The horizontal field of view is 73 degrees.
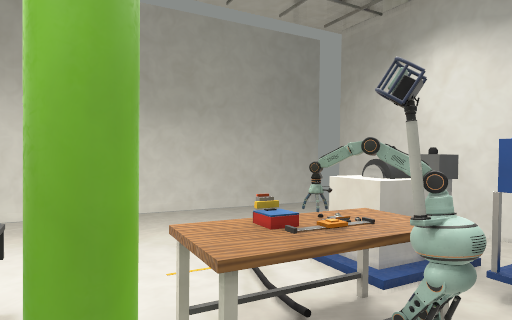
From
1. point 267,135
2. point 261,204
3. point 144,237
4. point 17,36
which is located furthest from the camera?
point 267,135

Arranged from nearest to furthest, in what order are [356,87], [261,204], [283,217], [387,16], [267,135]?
[283,217] → [261,204] → [387,16] → [356,87] → [267,135]

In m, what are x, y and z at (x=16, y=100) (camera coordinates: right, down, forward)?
(-4.203, -1.044, 6.081)

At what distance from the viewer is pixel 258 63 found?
8358 millimetres

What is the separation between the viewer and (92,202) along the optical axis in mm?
883

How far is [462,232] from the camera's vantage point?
1.613 metres

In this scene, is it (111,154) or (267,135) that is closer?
(111,154)

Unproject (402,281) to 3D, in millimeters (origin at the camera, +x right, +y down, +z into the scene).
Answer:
(1421, 1179, 3362)

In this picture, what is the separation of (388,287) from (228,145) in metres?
5.349

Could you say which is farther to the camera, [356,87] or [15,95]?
[356,87]

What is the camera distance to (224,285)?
5.265 feet

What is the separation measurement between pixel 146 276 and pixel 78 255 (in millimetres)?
2890

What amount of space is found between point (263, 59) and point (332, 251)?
7.177m

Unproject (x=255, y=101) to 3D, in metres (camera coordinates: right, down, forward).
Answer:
(-0.012, -1.408, 8.342)

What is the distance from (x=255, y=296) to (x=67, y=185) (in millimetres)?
1984

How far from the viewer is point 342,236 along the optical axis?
2048 millimetres

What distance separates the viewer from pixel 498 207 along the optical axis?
9.967ft

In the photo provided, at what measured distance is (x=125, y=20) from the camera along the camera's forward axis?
0.941 metres

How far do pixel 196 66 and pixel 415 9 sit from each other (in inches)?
177.22

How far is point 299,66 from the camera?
8930 mm

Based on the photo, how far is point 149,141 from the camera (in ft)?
23.557

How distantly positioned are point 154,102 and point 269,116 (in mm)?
2784
